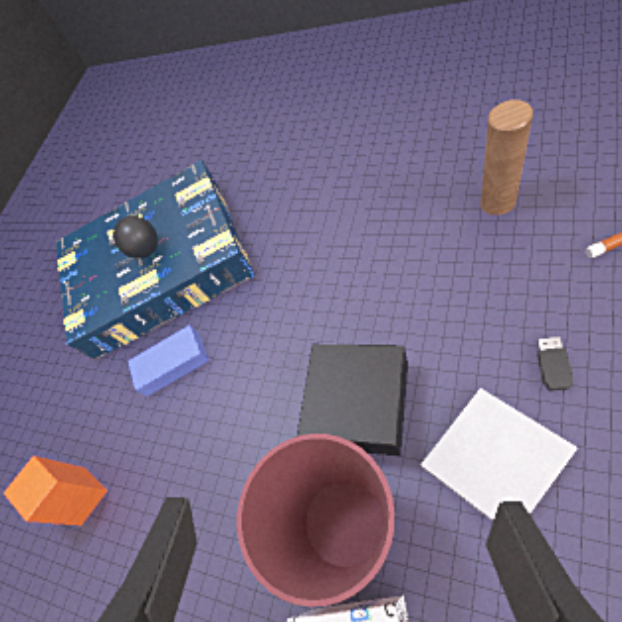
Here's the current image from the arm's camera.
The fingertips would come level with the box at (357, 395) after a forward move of 159 millimetres.
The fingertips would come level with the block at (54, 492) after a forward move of 141 millimetres.
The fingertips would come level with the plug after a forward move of 168 millimetres.
